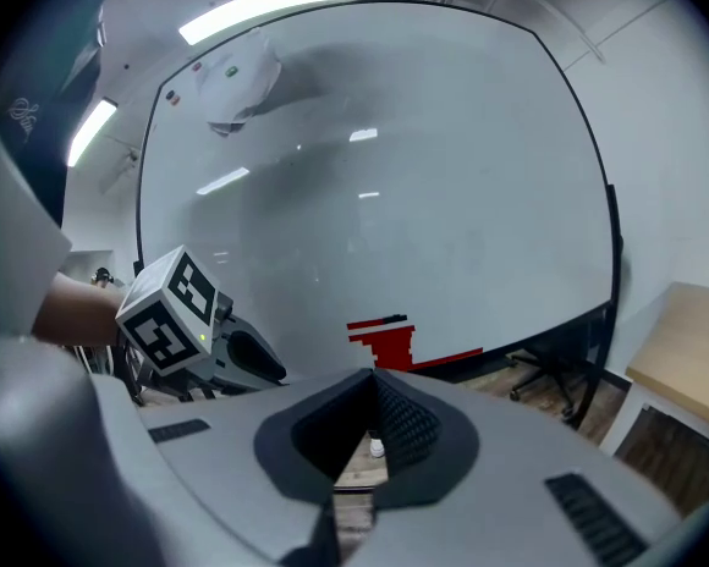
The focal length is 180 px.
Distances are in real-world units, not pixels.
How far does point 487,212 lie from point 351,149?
0.238 metres

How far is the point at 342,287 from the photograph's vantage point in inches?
11.12

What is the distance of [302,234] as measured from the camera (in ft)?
0.905

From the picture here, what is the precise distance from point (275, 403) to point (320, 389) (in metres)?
0.022

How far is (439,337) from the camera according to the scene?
0.280m

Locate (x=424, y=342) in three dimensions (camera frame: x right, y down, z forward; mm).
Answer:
(114, 98, 283)

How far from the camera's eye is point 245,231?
0.933ft

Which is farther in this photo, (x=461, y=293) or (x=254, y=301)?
(x=254, y=301)

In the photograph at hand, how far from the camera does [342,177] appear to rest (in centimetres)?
25.7

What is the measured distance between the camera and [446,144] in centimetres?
23.1

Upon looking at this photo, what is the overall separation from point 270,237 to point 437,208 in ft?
0.866

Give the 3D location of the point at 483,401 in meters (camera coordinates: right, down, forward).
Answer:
(0.054, 0.051, 0.060)

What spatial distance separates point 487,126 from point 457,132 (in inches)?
2.68

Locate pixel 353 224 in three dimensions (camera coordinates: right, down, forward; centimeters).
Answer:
(-0.2, -8.8, 26.6)

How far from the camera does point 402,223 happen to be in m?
0.259

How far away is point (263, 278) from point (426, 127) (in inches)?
14.31

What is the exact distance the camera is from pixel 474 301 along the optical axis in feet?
0.872

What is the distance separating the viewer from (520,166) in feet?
0.722

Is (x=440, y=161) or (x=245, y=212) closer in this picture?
(x=440, y=161)

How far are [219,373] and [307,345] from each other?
0.520 ft
